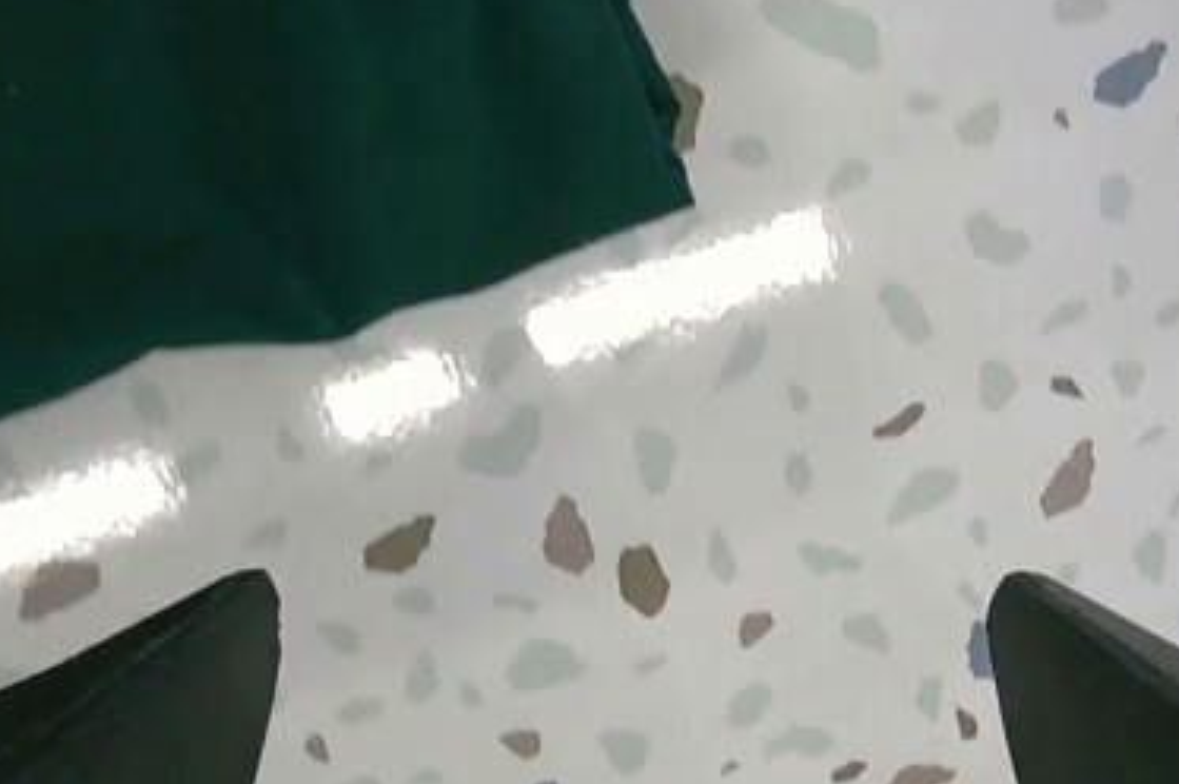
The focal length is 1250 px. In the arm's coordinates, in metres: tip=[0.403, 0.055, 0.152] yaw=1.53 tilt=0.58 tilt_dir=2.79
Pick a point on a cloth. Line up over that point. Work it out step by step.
Cloth: at (83, 26)
Going straight down, the gripper lands at: (513, 337)
Error right in the image ≈ -0.081 m
Error up in the image ≈ 0.067 m
Image right, in the arm's axes = (cos(yaw), sin(yaw)) = (cos(1.53), sin(1.53)) = (0.041, 0.999)
Image up, in the arm's axes = (-sin(yaw), cos(yaw)) = (-0.999, 0.041)
Move = error right · image right + error up · image up = -0.081 · (0.041, 0.999) + 0.067 · (-0.999, 0.041) = (-0.070, -0.078) m
Target = tip + move = (0.403, 0.055) + (-0.070, -0.078) = (0.333, -0.023) m
Length of the move = √((-0.070)² + (-0.078)²) = 0.105 m
Lined up before moving (within 0.02 m)? 0.105 ≥ 0.02, so no
